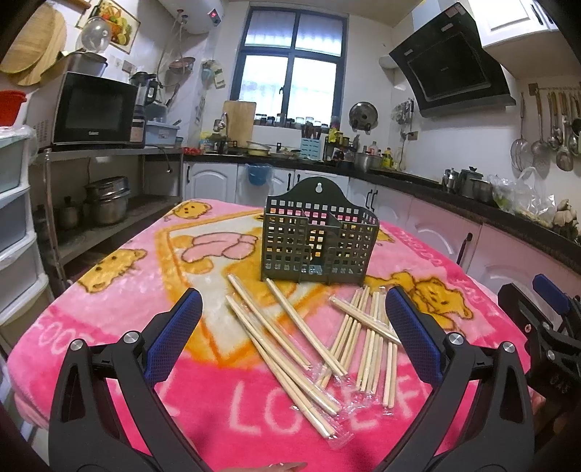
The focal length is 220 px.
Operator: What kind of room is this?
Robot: A kitchen
Operator: In this picture, how far from the camera is the wrapped chopsticks at (x=370, y=345) in mm? No need to be exact.
Robot: 214
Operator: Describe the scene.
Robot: A pink and orange cloth with cartoon bears is spread over a table, with a dark lattice caddy and scattered wooden sticks on it, some in clear wrappers. Black gripper fingers reach in from both sides. Behind are a dark counter, pale cabinets, hanging utensils and a tall window.
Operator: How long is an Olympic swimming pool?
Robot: 50 metres
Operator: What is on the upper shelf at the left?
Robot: A microwave oven
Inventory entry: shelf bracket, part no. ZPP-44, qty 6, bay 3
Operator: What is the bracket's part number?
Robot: ZPP-44
